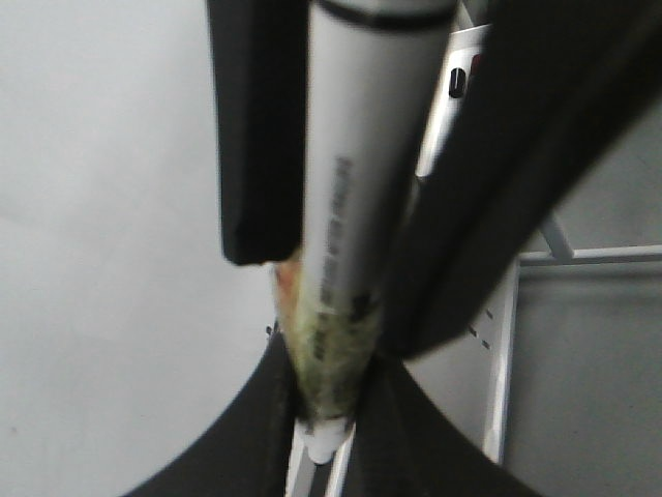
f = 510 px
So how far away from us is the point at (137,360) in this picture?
23.8 cm or so.

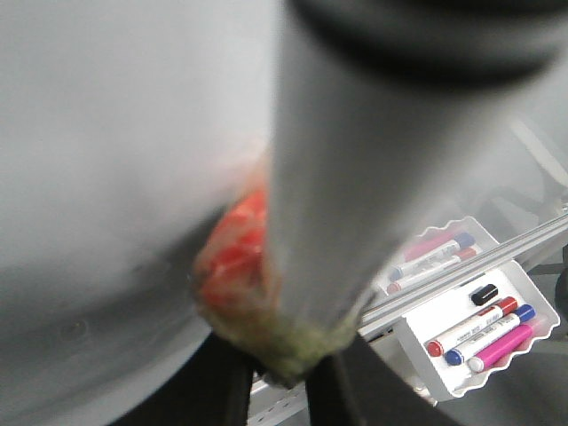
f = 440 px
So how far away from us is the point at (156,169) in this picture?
9.8 cm or so.

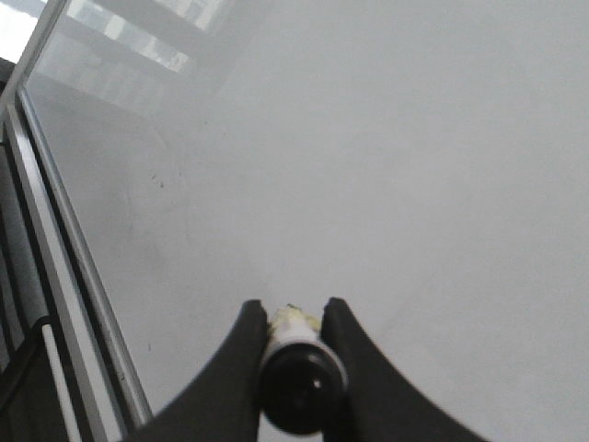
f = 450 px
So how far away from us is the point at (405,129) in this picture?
27.2 cm or so.

